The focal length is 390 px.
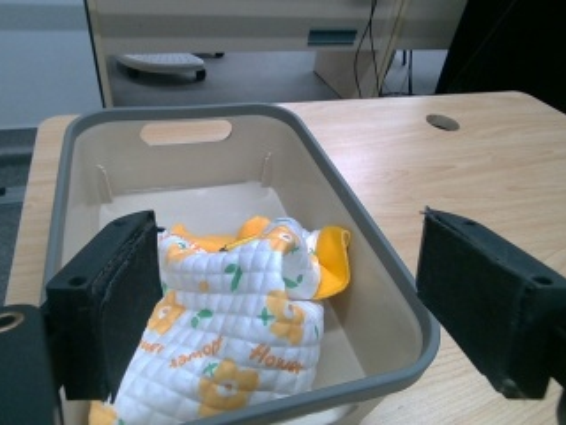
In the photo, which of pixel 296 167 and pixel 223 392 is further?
pixel 296 167

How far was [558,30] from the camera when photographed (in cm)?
117.0

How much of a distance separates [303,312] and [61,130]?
0.388 m

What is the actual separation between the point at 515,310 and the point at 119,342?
7.5 centimetres

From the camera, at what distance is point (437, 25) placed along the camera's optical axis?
5.366 feet

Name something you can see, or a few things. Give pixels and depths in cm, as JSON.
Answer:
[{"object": "cloth", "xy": [237, 326], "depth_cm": 18.9}]

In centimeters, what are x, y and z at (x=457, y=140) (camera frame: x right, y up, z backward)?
(23.8, 9.9, -55.0)

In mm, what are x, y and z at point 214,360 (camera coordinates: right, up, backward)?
(-34, -73, -187)

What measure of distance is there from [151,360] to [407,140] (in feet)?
1.450

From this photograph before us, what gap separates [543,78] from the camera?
4.039 ft

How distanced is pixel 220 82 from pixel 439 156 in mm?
1480

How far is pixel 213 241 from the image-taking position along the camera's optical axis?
290mm

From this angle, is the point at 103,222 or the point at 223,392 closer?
the point at 223,392

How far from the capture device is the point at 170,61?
5.477ft

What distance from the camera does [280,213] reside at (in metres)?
0.378

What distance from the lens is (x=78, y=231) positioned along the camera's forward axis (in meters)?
0.254

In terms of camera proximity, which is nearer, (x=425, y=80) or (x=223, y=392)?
(x=223, y=392)

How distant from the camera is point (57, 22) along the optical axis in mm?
1119
